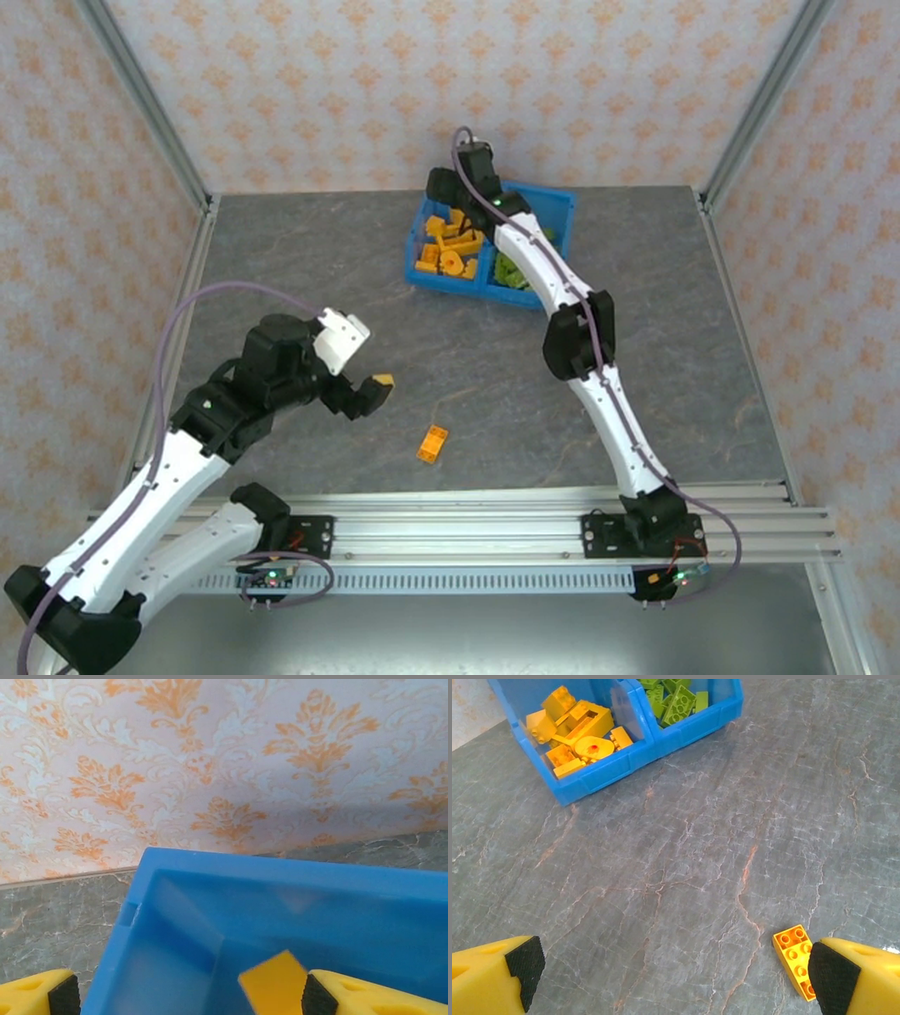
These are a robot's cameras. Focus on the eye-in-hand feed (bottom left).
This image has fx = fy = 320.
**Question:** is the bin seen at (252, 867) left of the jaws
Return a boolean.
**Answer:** false

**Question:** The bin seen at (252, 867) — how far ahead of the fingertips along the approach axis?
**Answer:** about 5.5 centimeters

